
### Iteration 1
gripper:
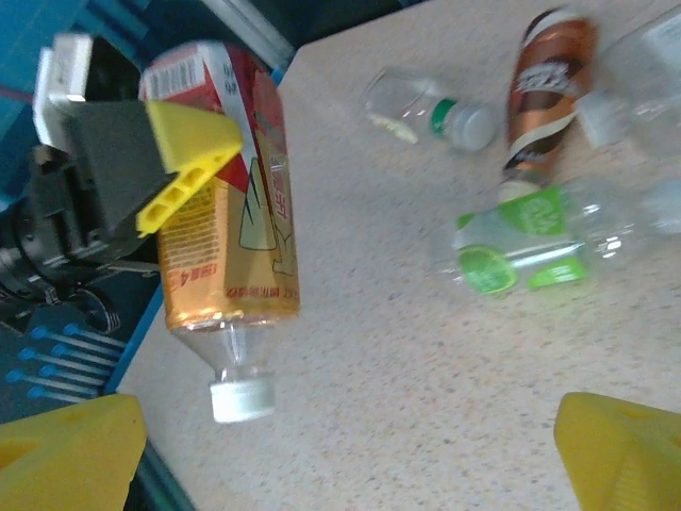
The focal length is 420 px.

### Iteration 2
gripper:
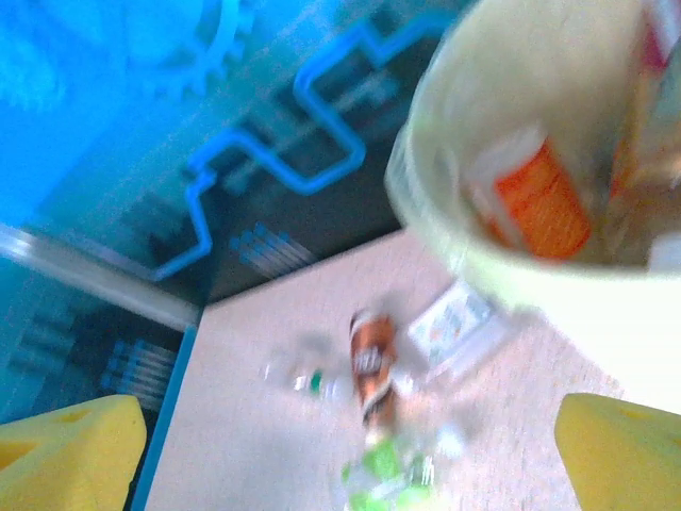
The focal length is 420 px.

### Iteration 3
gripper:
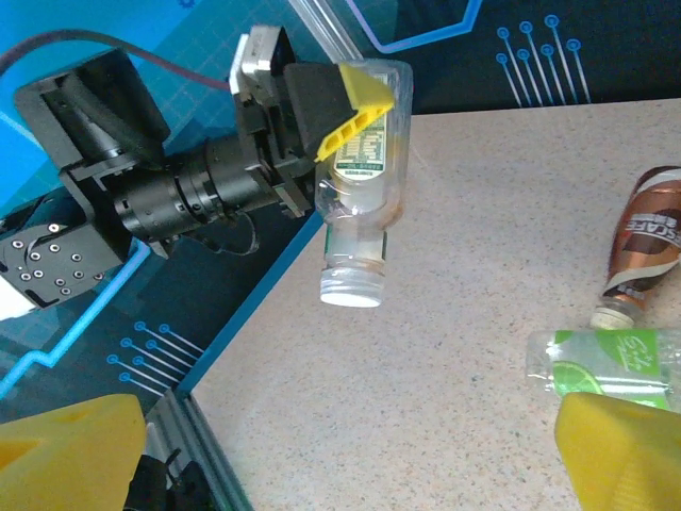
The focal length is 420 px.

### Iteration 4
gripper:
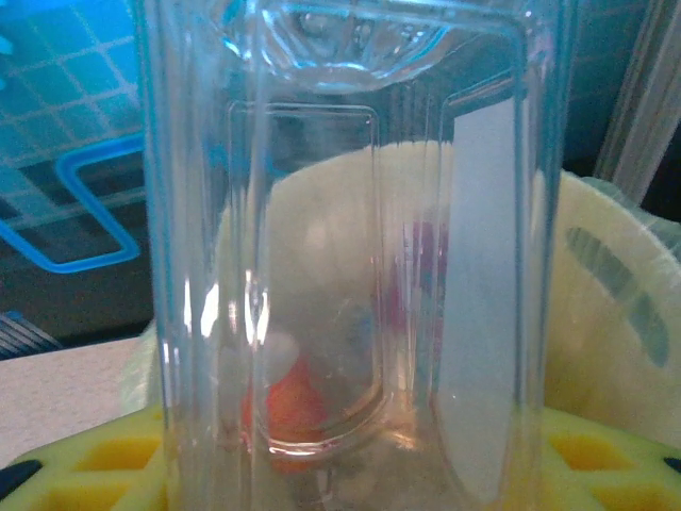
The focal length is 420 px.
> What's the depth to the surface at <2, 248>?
18.9 in.
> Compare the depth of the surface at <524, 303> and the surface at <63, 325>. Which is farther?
The surface at <63, 325>.
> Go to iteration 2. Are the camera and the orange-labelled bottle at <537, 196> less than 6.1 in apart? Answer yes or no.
No.
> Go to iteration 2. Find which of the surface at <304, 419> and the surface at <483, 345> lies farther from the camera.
The surface at <304, 419>.
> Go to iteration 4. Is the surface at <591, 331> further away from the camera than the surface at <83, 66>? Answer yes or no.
No.
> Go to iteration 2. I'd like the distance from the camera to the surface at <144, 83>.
20.2 in.
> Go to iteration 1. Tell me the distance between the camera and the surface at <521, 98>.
12.9 in.
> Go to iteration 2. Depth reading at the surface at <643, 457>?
2.7 in.
